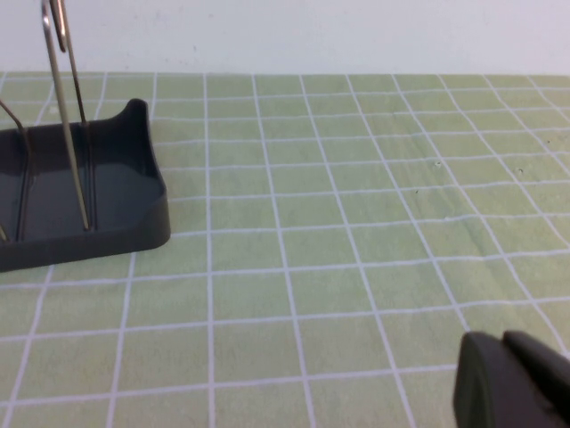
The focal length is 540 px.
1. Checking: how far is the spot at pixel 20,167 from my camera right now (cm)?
About 40.7cm.
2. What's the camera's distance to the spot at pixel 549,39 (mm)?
About 569mm.
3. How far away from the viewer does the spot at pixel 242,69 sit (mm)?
About 549mm.
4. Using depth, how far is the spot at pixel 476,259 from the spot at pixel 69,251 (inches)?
About 10.5in.
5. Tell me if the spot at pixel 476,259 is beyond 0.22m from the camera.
Yes.
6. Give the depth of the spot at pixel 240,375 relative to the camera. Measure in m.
About 0.289m.
